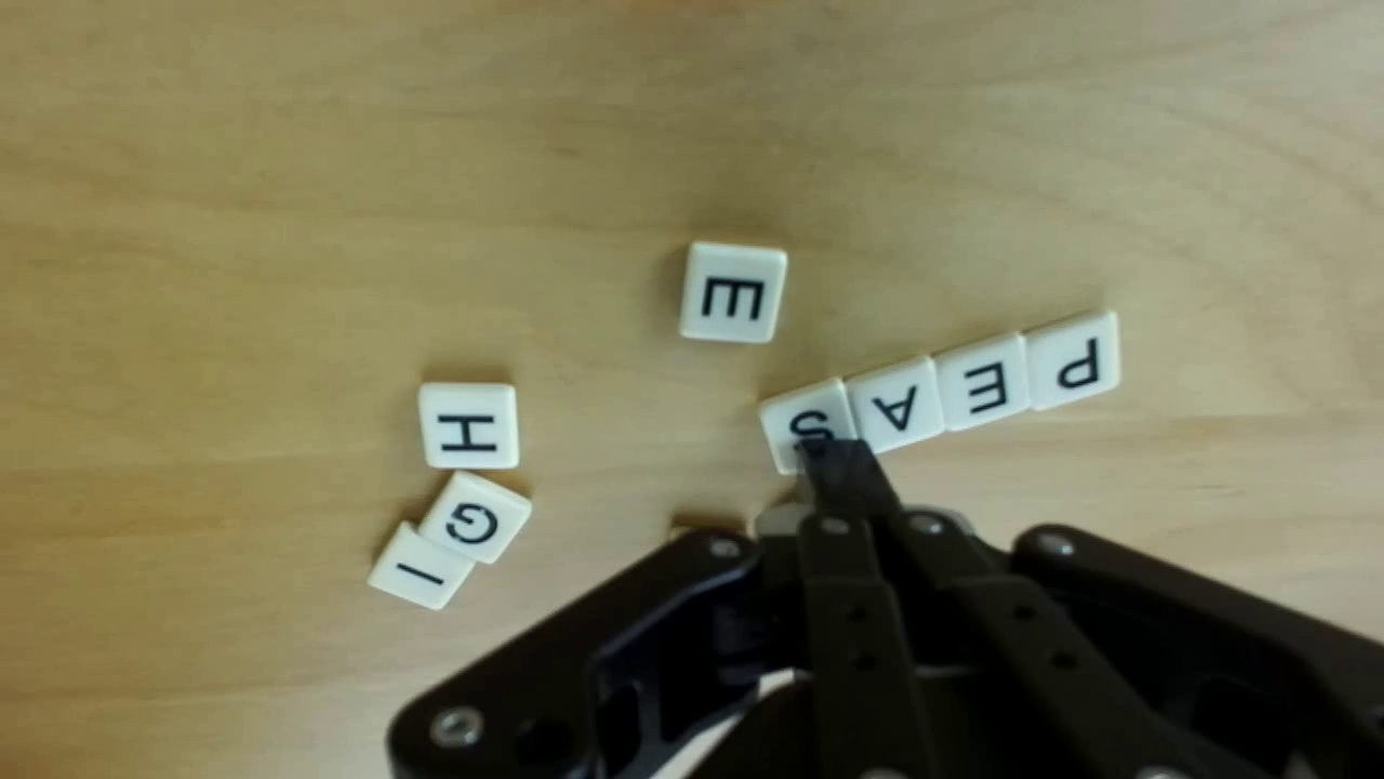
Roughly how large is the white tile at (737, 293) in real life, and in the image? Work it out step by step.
True size: about 1.9 cm
Endpoints: (684, 288), (781, 298)
Apparent size = sqrt((781 - 684)^2 + (298 - 288)^2) = 98 px
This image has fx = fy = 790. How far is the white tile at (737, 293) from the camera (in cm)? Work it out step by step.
Depth = focal length * true size / apparent size = 790 * 1.9 / 98 = 15.3 cm
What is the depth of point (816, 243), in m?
0.152
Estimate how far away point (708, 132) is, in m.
0.139
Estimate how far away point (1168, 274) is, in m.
0.162
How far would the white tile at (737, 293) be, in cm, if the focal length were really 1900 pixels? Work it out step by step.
Depth = focal length * true size / apparent size = 1900 * 1.9 / 98 = 36.8 cm
